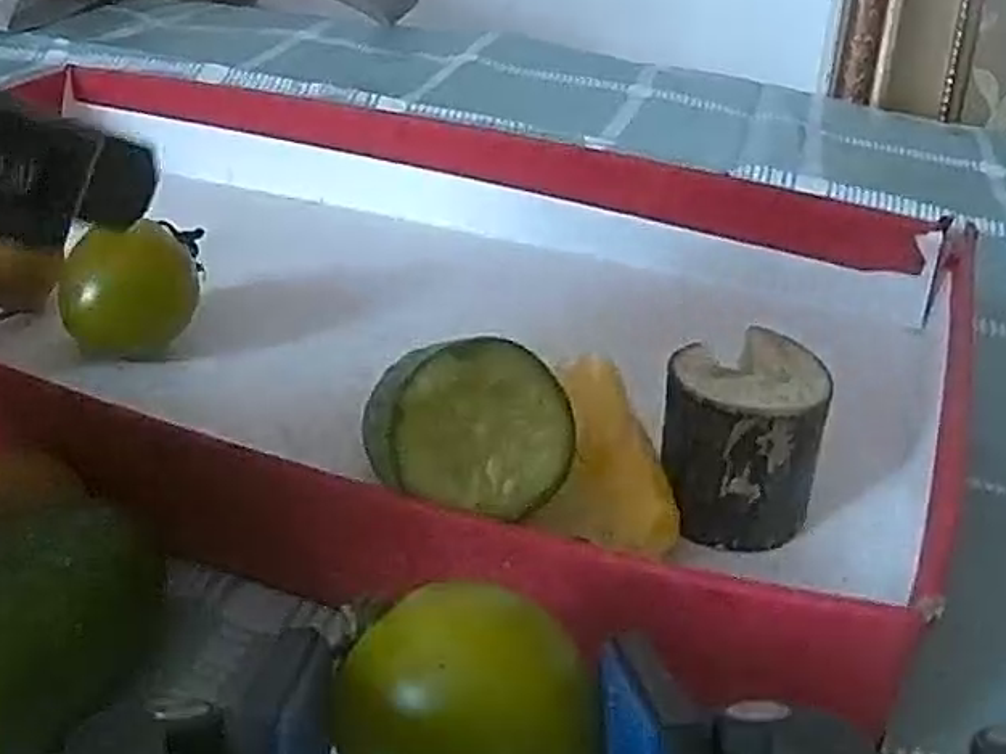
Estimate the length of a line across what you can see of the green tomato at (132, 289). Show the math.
True size ≈ 3.6 cm
Edge pixels: (58, 289), (200, 289)
Apparent size = 200 - 58 = 142 px
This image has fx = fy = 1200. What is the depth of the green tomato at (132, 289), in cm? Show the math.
Depth = focal length · true size / apparent size = 1200 · 3.6 / 142 = 30.4 cm
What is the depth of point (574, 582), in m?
0.194
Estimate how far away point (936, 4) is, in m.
0.652
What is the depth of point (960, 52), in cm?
66.0
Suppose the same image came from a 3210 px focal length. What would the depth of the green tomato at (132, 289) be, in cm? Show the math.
Depth = focal length · true size / apparent size = 3210 · 3.6 / 142 = 81.4 cm
